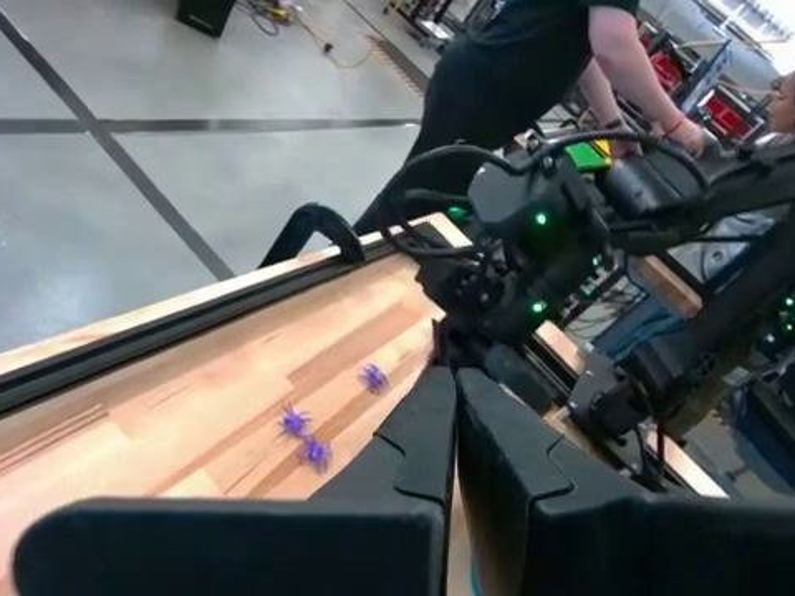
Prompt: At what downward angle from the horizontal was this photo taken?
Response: Around 33 degrees

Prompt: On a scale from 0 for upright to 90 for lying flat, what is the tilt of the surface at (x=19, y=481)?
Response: Around 90 degrees

